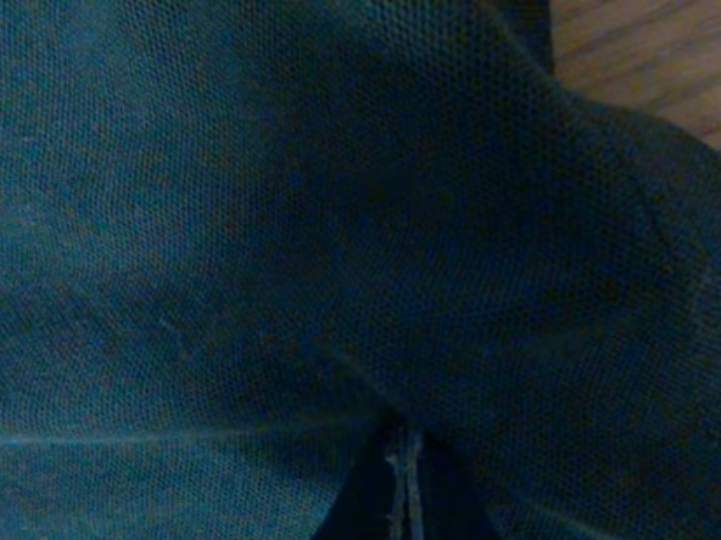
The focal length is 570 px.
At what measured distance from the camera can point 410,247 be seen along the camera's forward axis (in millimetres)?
83

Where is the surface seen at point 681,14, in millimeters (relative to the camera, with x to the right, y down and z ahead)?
(43, -34, 71)

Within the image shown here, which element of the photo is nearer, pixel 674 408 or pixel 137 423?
pixel 674 408

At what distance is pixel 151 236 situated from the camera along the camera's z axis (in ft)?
0.307

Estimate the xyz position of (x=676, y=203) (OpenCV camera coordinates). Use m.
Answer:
(0.041, -0.009, 0.071)

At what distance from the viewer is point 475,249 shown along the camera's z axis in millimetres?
79

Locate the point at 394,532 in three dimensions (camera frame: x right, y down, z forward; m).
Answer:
(0.004, 0.030, 0.065)

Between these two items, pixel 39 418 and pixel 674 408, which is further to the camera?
pixel 39 418

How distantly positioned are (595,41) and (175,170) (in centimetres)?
6.4

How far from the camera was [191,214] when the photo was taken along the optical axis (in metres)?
0.091

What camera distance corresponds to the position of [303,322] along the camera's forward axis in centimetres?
9.2

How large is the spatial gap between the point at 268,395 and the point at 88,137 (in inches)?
1.97

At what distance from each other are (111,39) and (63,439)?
0.072m

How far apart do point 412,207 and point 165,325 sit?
4.7 cm

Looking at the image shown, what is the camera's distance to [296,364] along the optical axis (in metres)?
0.094

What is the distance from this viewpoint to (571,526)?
8.9 cm

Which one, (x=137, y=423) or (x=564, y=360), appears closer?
(x=564, y=360)

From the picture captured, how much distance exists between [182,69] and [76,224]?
3.2 centimetres

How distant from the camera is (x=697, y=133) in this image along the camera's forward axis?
75 mm

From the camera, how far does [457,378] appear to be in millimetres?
86

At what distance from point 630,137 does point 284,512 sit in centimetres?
8.5
